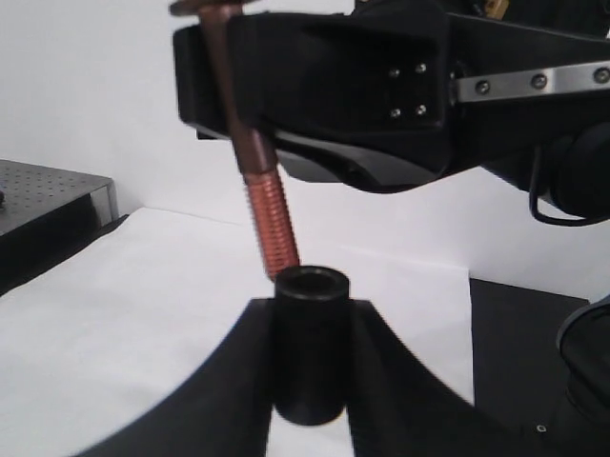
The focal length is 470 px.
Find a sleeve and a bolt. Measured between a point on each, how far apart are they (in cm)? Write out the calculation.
Sleeve: pixel (311, 347), depth ≈ 10.1 cm
Bolt: pixel (259, 186), depth ≈ 11.8 cm
Difference in the image plane ≈ 3.8 cm
Depth difference = 11.8 − 10.1 = 1.7 cm
Straight-line distance = √(difference in the image plane² + depth difference²) = √(3.8² + 1.7²) = 4.2 cm
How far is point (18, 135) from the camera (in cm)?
82.5
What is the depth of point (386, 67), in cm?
14.3
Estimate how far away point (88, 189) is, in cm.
77.1
